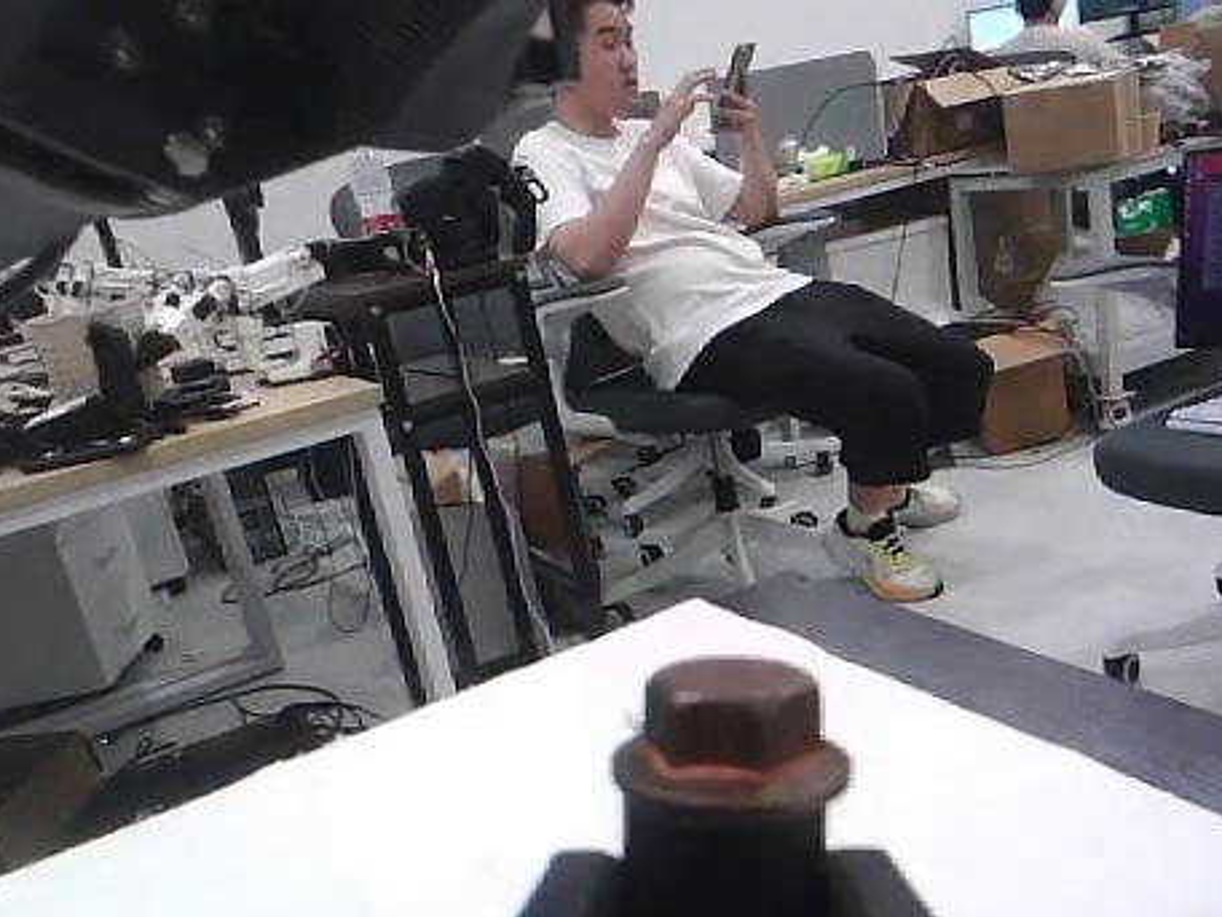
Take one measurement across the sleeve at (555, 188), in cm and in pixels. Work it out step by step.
Actual size: about 15.7 cm
Opposite edges: (542, 137), (564, 223)
Size in the image = sqrt((564 - 542)^2 + (223 - 137)^2) = 89 px
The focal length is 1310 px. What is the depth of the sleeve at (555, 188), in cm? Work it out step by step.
Distance = focal length * actual size / size in the image = 1310 * 15.7 / 89 = 231.1 cm
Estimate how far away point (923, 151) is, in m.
3.622
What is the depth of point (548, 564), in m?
2.640
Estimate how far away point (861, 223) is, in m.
3.634
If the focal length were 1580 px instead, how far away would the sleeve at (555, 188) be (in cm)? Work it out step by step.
Distance = focal length * actual size / size in the image = 1580 * 15.7 / 89 = 278.7 cm
